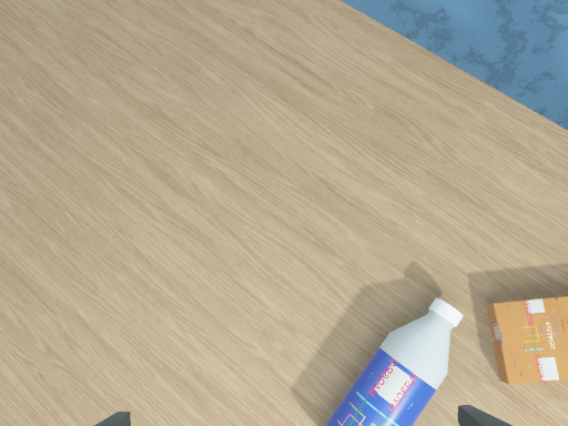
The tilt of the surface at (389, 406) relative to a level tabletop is 6 deg.
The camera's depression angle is 73 deg.
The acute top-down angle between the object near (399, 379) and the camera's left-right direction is 53 deg.
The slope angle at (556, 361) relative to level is 0 deg.
